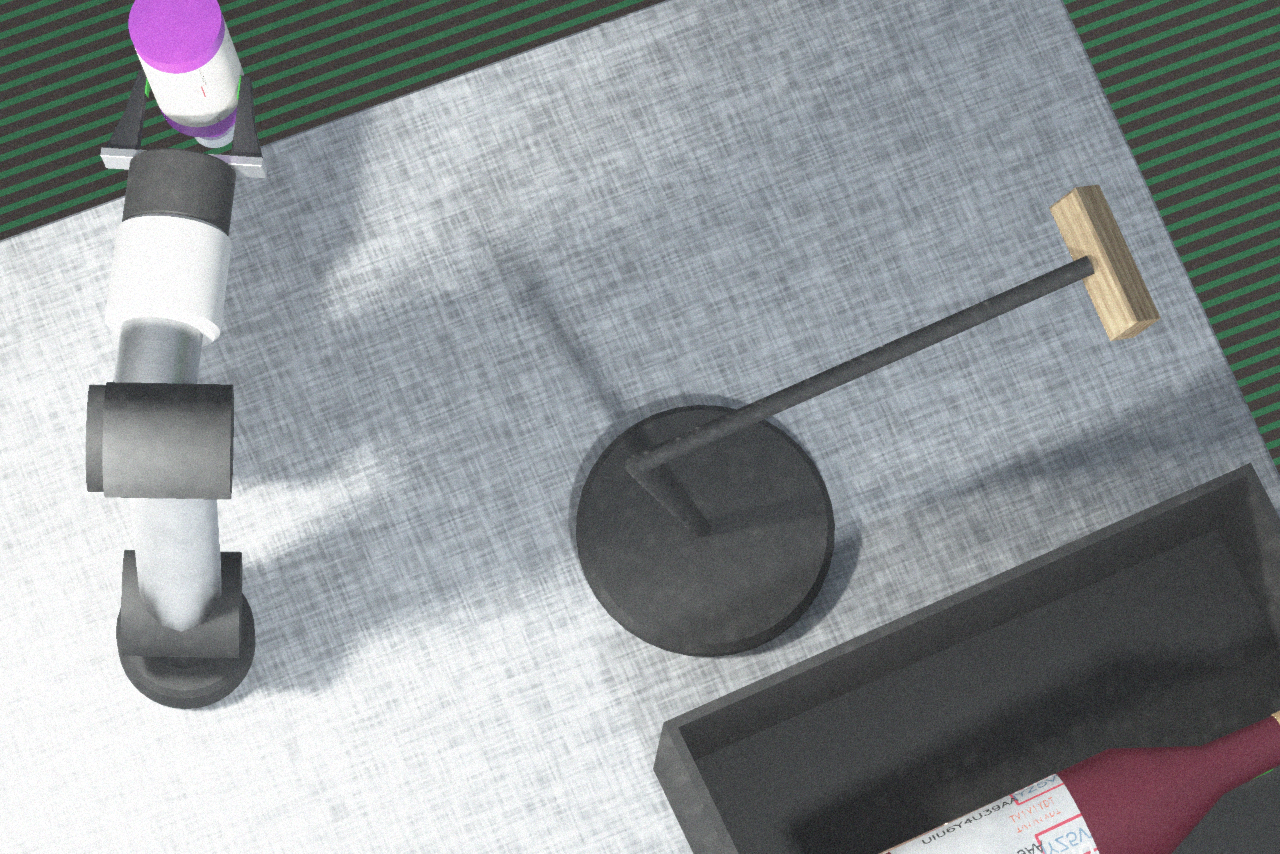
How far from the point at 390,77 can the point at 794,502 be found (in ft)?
3.349

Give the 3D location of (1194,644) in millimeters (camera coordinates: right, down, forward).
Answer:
(350, 137, 3359)

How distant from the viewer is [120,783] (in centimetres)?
330.0

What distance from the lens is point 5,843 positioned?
3.285 metres

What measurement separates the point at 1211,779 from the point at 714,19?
633 mm

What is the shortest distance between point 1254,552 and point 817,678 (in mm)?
293

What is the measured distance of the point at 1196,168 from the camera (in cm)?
428.9

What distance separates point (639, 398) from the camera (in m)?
3.392

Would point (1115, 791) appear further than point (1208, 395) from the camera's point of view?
No

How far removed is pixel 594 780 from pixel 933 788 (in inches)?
8.34

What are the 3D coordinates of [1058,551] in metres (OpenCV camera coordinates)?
(0.256, 0.076, 3.250)

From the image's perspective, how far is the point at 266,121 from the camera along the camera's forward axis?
13.978ft

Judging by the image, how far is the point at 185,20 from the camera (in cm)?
321.6

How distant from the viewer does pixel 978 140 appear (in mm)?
3456

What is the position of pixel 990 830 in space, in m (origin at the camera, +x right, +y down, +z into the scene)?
(0.208, 0.240, 3.156)

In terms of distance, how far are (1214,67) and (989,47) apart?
87.4 centimetres

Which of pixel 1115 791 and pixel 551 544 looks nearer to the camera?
pixel 1115 791

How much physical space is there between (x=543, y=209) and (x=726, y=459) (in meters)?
0.208

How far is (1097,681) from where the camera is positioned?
10.987ft

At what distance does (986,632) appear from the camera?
11.006ft
